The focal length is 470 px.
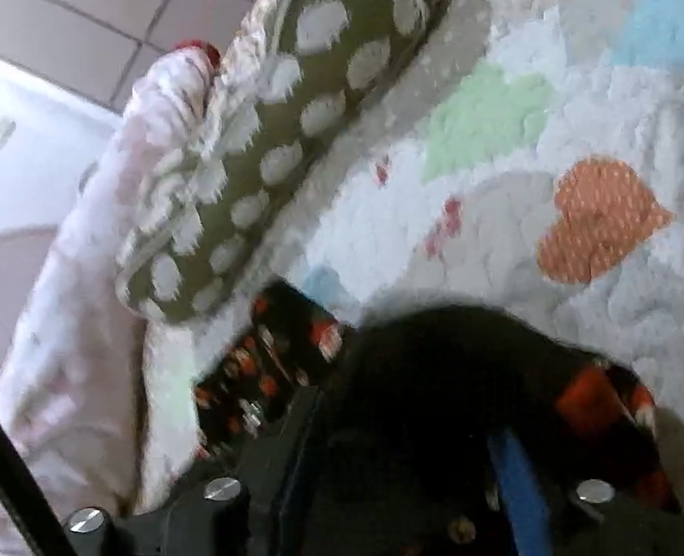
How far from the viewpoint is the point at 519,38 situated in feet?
0.810

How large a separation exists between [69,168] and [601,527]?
6.978 ft

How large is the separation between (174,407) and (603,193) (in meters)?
0.493

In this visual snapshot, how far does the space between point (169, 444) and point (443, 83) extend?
0.470m

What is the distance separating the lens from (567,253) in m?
0.182

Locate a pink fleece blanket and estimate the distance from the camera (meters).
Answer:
(68, 361), 0.553 meters

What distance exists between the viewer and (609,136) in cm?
18.0

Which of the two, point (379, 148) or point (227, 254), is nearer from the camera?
point (379, 148)

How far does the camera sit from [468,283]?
0.729 ft

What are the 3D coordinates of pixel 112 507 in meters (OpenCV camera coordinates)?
(-0.337, 0.321, 0.558)

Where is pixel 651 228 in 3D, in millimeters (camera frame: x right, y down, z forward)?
(118, -19, 152)

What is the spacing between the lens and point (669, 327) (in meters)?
0.136

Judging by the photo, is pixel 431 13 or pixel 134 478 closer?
pixel 431 13

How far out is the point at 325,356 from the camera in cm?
25.8

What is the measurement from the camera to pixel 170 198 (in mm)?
423

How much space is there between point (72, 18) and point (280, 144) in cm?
197.2

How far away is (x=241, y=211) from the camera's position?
38.2cm

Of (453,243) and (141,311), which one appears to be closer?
(453,243)
